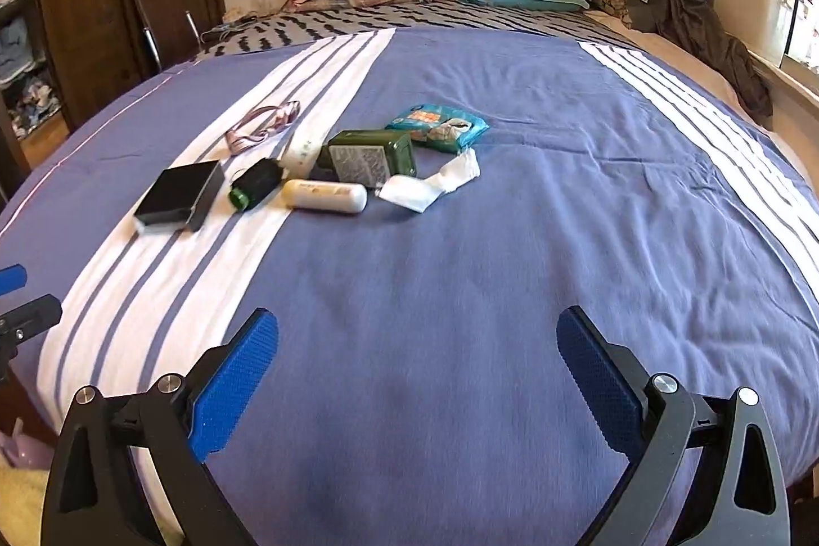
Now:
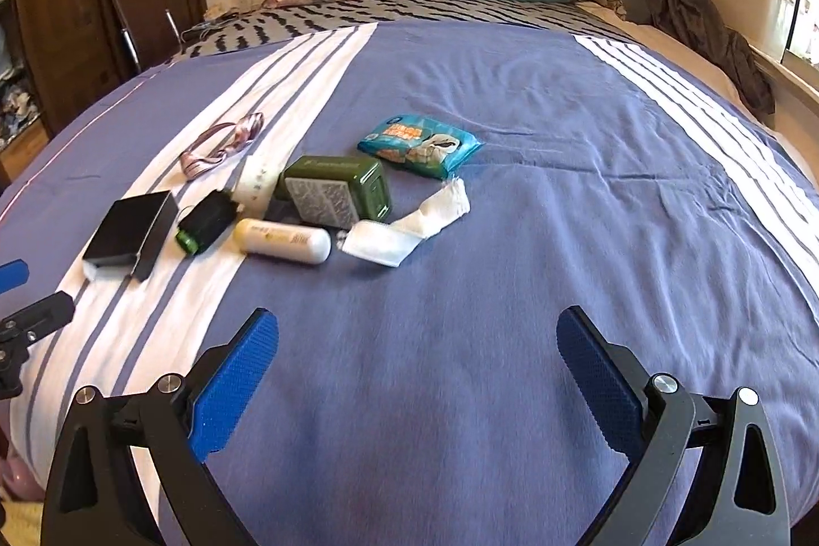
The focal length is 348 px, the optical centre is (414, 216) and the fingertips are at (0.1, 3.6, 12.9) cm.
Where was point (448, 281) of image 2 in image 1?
[461, 229]
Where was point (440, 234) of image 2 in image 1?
[456, 191]
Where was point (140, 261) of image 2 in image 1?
[194, 214]
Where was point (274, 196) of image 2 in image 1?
[317, 163]
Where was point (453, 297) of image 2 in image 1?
[466, 236]
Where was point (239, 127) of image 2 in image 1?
[280, 111]
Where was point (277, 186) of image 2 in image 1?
[320, 155]
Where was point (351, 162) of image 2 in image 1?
[385, 132]
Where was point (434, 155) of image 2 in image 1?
[451, 134]
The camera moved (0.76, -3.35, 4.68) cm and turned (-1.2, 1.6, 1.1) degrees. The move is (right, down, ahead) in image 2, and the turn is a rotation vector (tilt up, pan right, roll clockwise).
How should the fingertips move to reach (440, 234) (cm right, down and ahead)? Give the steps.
Same point in image 1: (456, 191)
Lens distortion: small
Without the rotation = (456, 191) rotated by (1.2, -1.6, -1.1) degrees = (446, 183)
Parallax in y = 183 - 234 = -51 px
Pixels from centre = 183 - 216 = -33 px
Depth = (focal length * move down - pixels from centre * move ahead) / parallax = (348 * (-3.35) - (-33) * 4.68) / (-51) = (-1165.8 - (-154.44)) / (-51) = -1011.36 / (-51) = 19.8 cm
Right of the camera = (x - centre x) * depth / focal length = (440 - 414) * 19.8 / 348 = 1.5 cm
Down from the camera = (y - centre y) * depth / focal length = (234 - 216) * 19.8 / 348 = 1.0 cm
From the fingertips = (right, down, depth) - fingertips = (1.5, 1.0, 19.8) - (0.1, 3.6, 12.9) = (1.4, -2.6, 6.9) cm
Between the fingers? no
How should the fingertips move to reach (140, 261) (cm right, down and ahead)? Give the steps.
Same point in image 1: (194, 214)
Lens distortion: too large to triangulate
Depth by eye: about 18.0 cm
Right of the camera: about -18.6 cm
Down from the camera: about 3.0 cm
From the fingertips = (right, down, depth) - fingertips = (-18.6, 3.0, 18.0) - (0.1, 3.6, 12.9) = (-18.7, -0.6, 5.1) cm
Between the fingers? no
